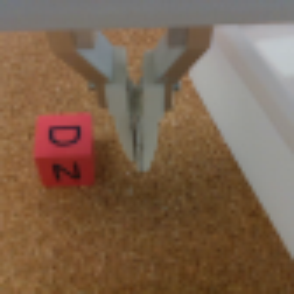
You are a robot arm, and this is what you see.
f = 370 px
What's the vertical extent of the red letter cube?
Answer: ~37 mm.
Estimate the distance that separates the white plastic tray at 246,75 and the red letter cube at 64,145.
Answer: ~114 mm.
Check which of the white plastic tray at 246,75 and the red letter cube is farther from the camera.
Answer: The red letter cube.
